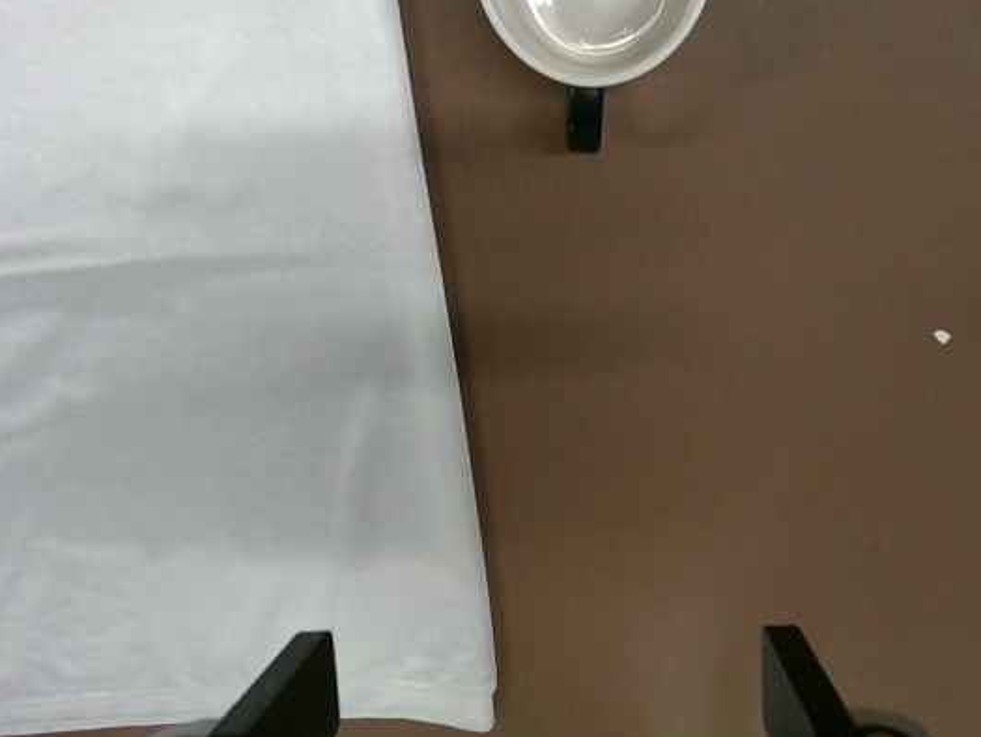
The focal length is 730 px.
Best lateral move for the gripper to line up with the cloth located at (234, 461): left.
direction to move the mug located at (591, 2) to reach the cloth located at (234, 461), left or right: left
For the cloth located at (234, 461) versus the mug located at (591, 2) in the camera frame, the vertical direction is down.
